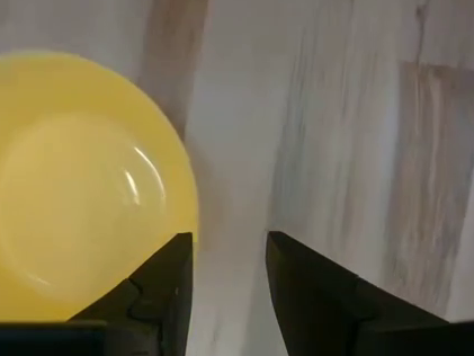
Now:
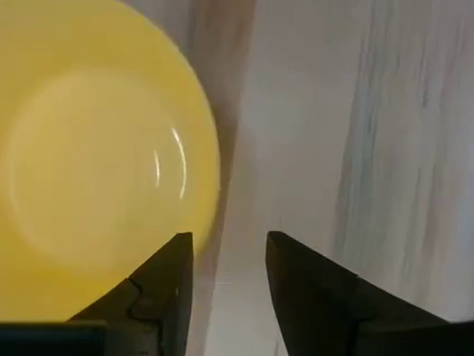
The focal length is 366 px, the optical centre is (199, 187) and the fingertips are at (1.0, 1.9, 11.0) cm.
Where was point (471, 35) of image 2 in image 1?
[380, 59]
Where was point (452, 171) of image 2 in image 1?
[363, 170]
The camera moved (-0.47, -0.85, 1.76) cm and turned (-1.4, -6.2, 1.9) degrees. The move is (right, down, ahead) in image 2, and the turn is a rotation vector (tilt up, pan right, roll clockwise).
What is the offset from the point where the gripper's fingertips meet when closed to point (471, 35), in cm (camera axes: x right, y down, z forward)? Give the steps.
Match in image 1: (380, 59)
Lens distortion: small
With the camera's turn undone = (380, 59) rotated by (1.4, 6.2, -1.9) degrees = (429, 33)
Disparity in x = 429 - 471 = -42 px
Pixels from centre = 429 - 199 = 230 px
Depth = (focal length * move right - pixels from centre * move ahead) / disparity = (366 * (-0.47) - 230 * 1.76) / (-42) = (-172.02 - 404.8) / (-42) = -576.82 / (-42) = 13.7 cm
Right of the camera ~ 10.3 cm
Down from the camera ~ -5.8 cm
Offset = (right, down, depth) - fingertips = (10.3, -5.8, 13.7) - (1.0, 1.9, 11.0) = (9.3, -7.7, 2.7) cm
Between the fingers? no
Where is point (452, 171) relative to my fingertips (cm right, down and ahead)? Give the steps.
Match in image 1: (363, 170)
Lens distortion: small
With the camera's turn undone = (363, 170) rotated by (1.4, 6.2, -1.9) degrees = (413, 153)
Disparity in x = 413 - 452 = -39 px
Pixels from centre = 413 - 199 = 214 px
Depth = (focal length * move right - pixels from centre * move ahead) / disparity = (366 * (-0.47) - 214 * 1.76) / (-39) = (-172.02 - 376.64) / (-39) = -548.66 / (-39) = 14.1 cm
Right of the camera ~ 9.9 cm
Down from the camera ~ -0.6 cm
Offset = (right, down, depth) - fingertips = (9.9, -0.6, 14.1) - (1.0, 1.9, 11.0) = (8.9, -2.5, 3.1) cm
Between the fingers? no
